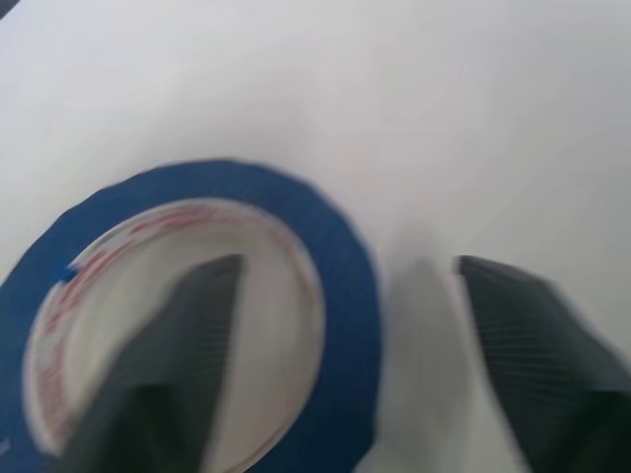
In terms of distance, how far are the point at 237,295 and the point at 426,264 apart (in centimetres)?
6.0

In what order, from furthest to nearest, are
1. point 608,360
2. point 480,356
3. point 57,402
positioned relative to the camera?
1. point 57,402
2. point 480,356
3. point 608,360

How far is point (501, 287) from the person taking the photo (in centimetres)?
8.2

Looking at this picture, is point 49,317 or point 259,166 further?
point 259,166

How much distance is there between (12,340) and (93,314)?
2.4 centimetres

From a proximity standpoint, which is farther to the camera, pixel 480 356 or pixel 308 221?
pixel 308 221

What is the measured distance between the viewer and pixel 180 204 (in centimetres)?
13.6

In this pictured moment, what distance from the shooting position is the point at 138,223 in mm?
136

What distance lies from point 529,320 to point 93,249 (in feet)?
0.429

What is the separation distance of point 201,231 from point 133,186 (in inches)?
1.36

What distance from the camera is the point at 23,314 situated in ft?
0.408

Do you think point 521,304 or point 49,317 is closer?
point 521,304

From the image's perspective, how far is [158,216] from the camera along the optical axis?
0.137 metres

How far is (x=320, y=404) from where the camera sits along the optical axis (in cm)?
10.0

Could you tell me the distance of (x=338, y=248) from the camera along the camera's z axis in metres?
0.126

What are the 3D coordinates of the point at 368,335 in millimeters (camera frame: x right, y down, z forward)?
(15, 28, 109)

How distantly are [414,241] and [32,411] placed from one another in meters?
0.126

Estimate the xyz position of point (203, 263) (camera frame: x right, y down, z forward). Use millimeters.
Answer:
(-26, 6, 91)

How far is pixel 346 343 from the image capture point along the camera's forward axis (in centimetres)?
10.8

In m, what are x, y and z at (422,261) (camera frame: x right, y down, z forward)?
(0.034, 0.008, 0.123)

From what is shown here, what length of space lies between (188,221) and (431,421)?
101mm

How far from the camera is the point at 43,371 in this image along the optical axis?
0.119 meters

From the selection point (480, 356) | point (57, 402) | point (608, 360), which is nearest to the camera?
point (608, 360)
